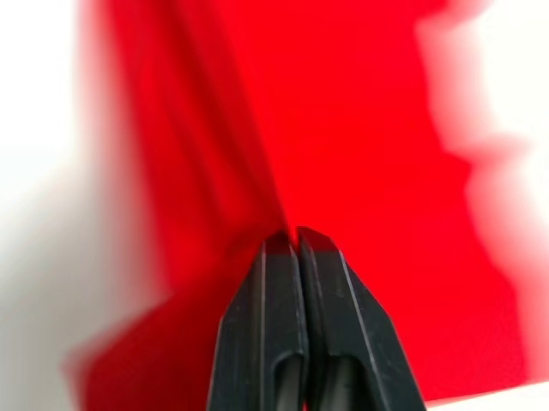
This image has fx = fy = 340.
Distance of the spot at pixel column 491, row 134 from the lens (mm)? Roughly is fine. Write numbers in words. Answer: One hundred seventy-eight millimetres.
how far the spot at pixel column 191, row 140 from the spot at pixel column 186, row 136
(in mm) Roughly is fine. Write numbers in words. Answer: Three millimetres.
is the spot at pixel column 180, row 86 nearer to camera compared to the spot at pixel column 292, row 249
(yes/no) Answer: No.
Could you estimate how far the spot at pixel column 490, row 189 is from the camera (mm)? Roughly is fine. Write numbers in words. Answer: One hundred seventy-two millimetres.
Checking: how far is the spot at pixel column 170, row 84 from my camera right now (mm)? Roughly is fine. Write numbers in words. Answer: One hundred thirty-nine millimetres.
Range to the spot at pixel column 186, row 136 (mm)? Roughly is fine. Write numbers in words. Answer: One hundred thirty-four millimetres.
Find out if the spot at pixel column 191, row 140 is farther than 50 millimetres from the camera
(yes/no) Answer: Yes.
